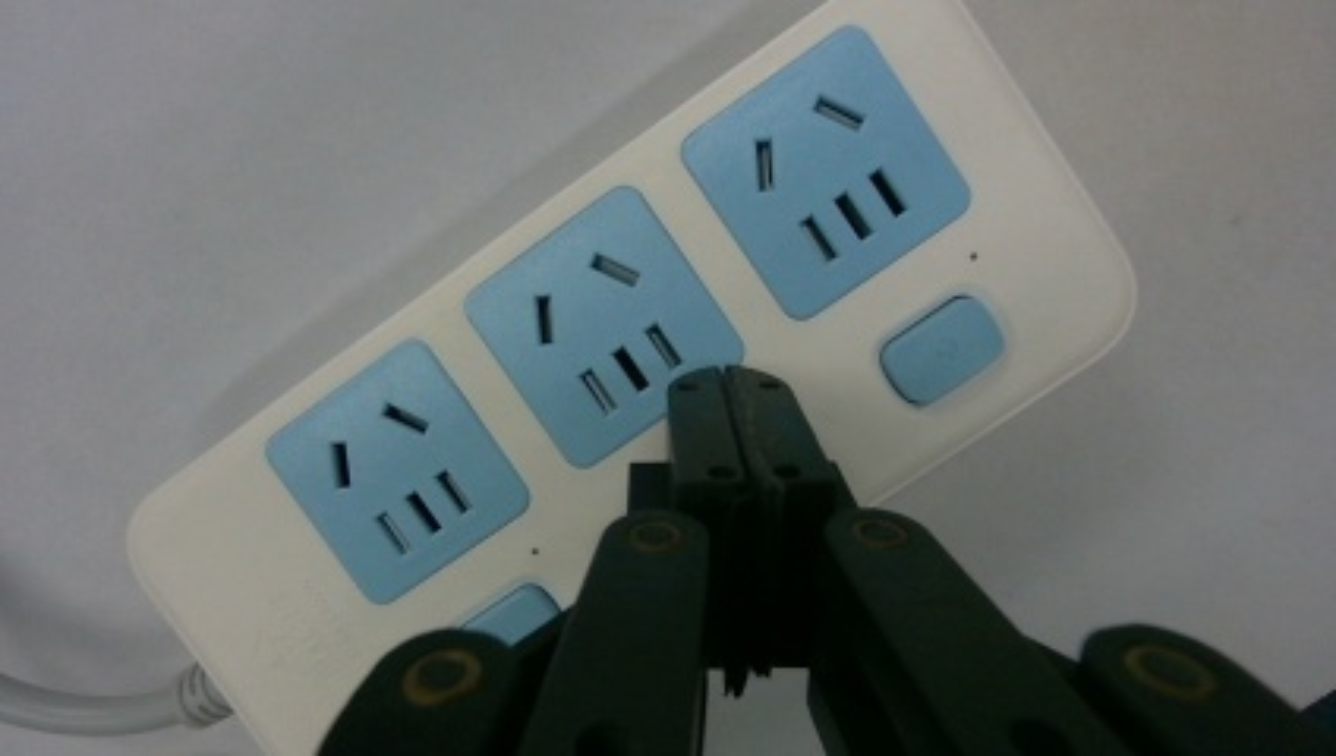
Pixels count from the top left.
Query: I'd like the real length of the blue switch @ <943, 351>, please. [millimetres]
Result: It comes to about 18 mm.
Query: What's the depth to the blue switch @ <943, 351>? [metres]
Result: The camera is 0.107 m from the blue switch @ <943, 351>.
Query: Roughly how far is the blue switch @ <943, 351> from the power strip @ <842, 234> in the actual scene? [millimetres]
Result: Roughly 24 mm in a straight line.
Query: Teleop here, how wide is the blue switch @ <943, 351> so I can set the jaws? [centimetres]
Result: Approximately 1.2 cm.
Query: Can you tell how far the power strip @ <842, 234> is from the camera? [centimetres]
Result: Estimated at 10.7 cm.
